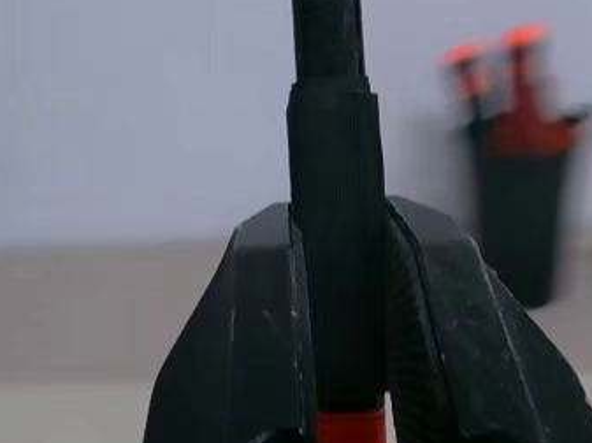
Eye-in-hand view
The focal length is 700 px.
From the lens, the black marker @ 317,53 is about 0.095 meters away.
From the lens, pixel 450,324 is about 0.069 meters away.
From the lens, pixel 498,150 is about 0.459 meters away.
